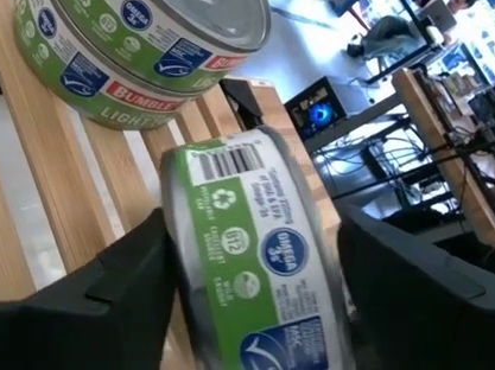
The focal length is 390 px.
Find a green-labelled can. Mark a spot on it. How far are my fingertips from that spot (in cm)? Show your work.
Where the fingertips would meet: pixel (257, 227), depth ≈ 11.0 cm
Green-labelled can: pixel (125, 103), depth ≈ 14.1 cm
Ahead = object depth − fingertip depth = 14.1 − 11.0 = 3.1 cm
Right of the fingertips ≈ -4.6 cm
Down from the fingertips ≈ -4.0 cm
Distance = √(ahead² + right² + down²) = √(3.1² + (-4.6)² + (-4.0)²) = 6.8 cm
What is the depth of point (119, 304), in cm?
6.1
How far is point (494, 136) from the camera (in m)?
1.573
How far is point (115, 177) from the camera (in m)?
0.148
